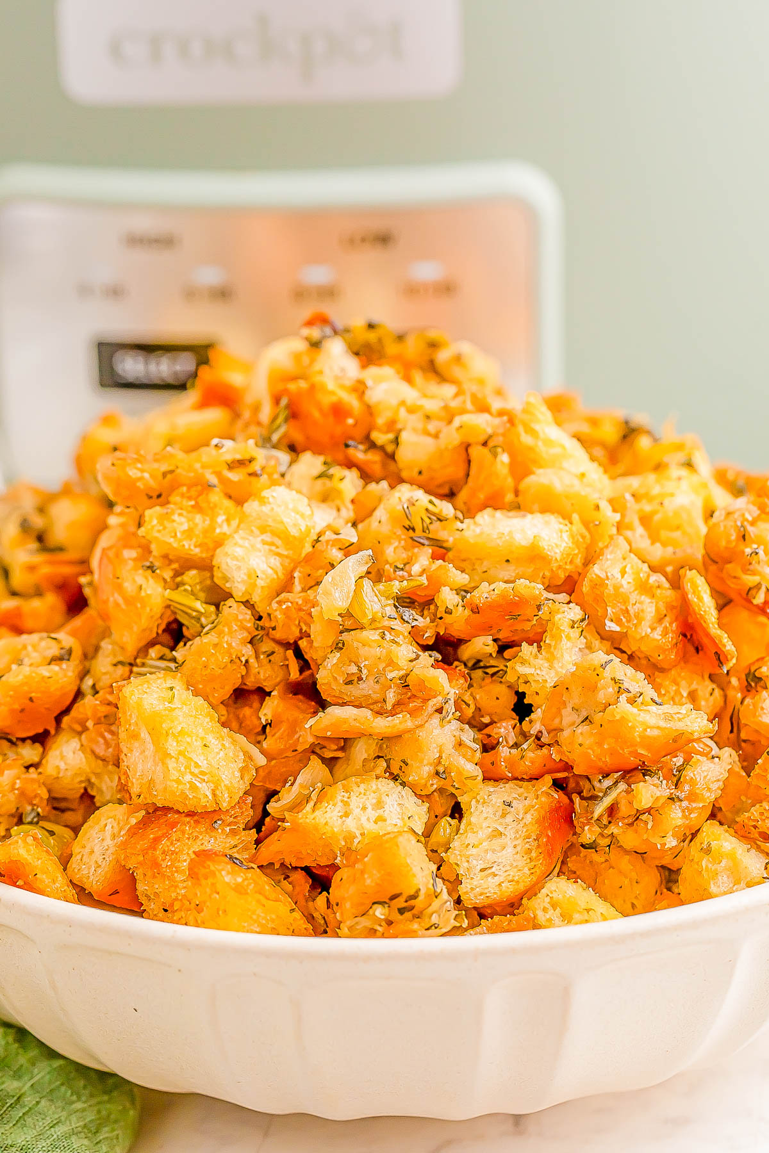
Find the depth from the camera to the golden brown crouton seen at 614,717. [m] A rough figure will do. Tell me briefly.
About 0.35 m from the camera.
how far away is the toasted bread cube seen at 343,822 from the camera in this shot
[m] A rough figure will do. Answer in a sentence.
That's 0.35 m.
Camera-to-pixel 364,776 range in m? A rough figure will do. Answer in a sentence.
It's roughly 0.36 m from the lens.
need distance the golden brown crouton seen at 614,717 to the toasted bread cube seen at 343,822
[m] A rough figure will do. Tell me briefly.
Approximately 0.06 m.
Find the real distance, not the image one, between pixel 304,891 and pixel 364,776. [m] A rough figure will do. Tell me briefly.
Roughly 0.03 m in a straight line.
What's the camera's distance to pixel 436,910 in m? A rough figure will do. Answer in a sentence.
The depth is 0.34 m.
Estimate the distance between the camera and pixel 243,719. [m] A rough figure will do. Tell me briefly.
0.38 m from the camera.
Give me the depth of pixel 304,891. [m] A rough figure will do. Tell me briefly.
Maybe 0.36 m.
